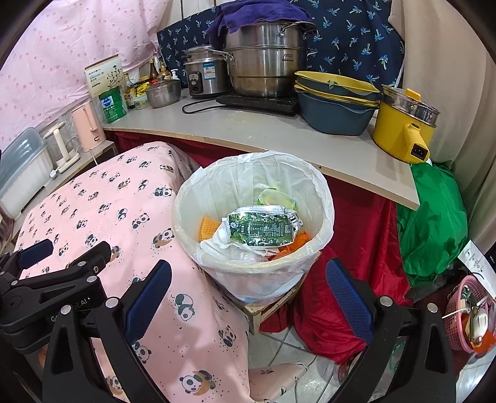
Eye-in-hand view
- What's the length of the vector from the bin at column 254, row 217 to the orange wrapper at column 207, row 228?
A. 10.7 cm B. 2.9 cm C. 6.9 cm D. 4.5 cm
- A
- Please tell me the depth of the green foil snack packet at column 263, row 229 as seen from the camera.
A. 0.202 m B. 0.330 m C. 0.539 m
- B
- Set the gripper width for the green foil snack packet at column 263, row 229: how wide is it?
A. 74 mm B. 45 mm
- A
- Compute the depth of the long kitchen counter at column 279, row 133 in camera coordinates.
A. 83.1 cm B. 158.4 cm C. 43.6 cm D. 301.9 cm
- C
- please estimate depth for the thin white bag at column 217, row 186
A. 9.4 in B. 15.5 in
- B
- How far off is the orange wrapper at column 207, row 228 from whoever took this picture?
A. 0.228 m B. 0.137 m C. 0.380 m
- C
